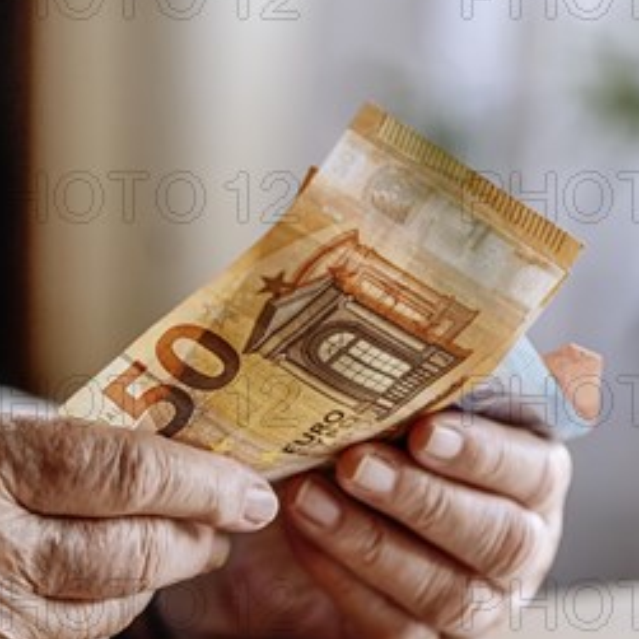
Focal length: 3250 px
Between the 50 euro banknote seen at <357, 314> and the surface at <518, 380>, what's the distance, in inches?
2.4 inches
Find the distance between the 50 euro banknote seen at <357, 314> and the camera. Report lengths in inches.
Looks like 27.0 inches.
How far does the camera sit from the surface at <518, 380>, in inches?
That's 28.7 inches.
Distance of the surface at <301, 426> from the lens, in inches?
Approximately 27.2 inches.
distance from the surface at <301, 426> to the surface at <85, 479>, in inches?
Around 2.2 inches.
